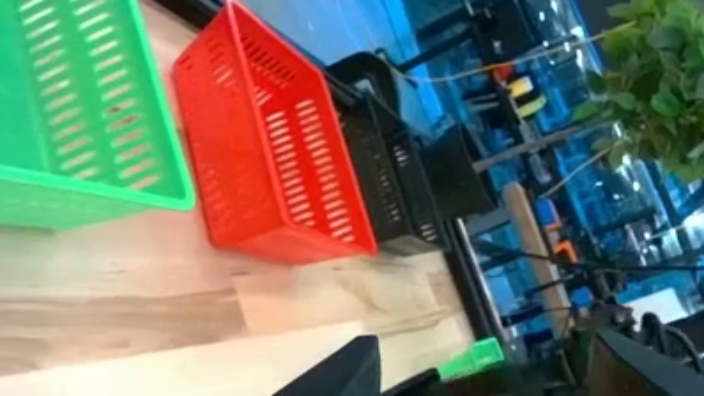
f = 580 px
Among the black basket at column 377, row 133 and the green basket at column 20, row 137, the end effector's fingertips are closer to the green basket.
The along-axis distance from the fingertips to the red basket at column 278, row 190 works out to 207 millimetres.
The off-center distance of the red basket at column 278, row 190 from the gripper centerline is 93 millimetres left.
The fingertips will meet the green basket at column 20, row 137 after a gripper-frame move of 182 millimetres left, 23 millimetres up and 142 millimetres forward.
